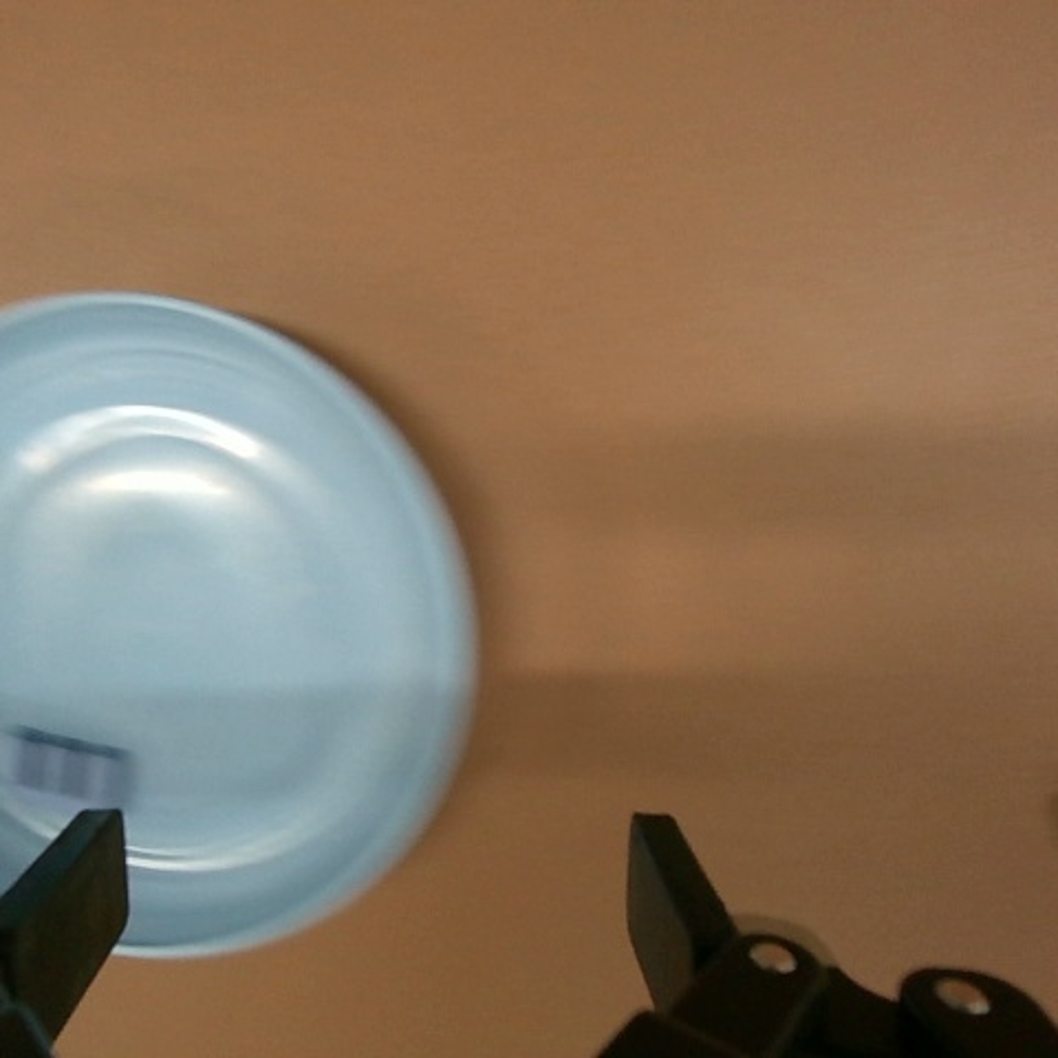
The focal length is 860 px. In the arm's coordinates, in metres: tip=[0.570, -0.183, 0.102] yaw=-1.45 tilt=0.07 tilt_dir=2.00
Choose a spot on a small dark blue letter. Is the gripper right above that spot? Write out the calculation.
Small dark blue letter: pixel (73, 763)
Going straight down, the gripper lands at: (415, 714)
Gap right in the image: about -0.111 m
Gap up in the image: about -0.020 m
Image right, in the arm's axes = (cos(yaw), sin(yaw)) = (cos(-1.45), sin(-1.45)) = (0.121, -0.993)
Image up, in the arm's axes = (-sin(yaw), cos(yaw)) = (0.993, 0.121)
Move = gap right * image right + gap up * image up = -0.111 * (0.121, -0.993) + (-0.020) * (0.993, 0.121) = (-0.033, 0.108) m
Target = tip + move = (0.570, -0.183) + (-0.033, 0.108) = (0.537, -0.075) m
Distance to move = sqrt((-0.033)^2 + 0.108^2) = 0.113 m
Lined up (within 0.02 m)? 0.113 >= 0.02, so no
